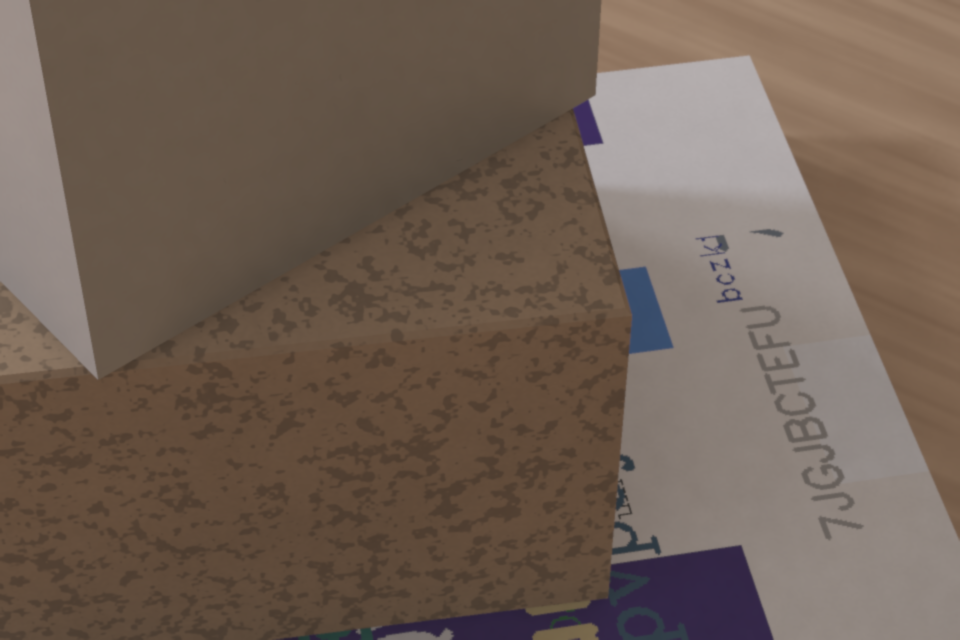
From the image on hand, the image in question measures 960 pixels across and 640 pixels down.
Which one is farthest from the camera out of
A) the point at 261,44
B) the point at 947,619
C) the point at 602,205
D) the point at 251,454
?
the point at 602,205

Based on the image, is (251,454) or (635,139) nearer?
(251,454)

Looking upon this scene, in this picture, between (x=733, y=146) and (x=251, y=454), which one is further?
(x=733, y=146)

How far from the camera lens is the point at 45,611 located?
307mm

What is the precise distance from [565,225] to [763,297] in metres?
0.09

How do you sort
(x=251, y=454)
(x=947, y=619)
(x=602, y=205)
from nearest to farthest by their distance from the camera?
(x=251, y=454), (x=947, y=619), (x=602, y=205)

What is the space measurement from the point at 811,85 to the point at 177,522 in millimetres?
197

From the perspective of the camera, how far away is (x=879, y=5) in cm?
45.9

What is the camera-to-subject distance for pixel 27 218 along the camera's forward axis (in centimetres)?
26.1

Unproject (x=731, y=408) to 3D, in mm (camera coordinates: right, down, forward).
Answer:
(42, 15, 354)

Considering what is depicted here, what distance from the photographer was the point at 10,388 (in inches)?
10.72

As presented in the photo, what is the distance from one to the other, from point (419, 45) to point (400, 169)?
0.065ft

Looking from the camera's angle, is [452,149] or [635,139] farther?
[635,139]

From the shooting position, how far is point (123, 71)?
0.24 metres

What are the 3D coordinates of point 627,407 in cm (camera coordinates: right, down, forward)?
(2.5, 1.5, 35.4)

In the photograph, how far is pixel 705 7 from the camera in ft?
1.50

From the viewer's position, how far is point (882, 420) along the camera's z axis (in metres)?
0.35

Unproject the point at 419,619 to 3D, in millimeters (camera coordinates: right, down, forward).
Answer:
(-9, 45, 322)

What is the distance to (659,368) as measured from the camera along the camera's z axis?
14.18 inches

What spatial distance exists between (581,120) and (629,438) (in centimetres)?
7.9

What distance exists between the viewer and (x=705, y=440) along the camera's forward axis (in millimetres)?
349

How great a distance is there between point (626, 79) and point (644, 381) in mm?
79

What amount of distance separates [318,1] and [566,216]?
2.09 inches
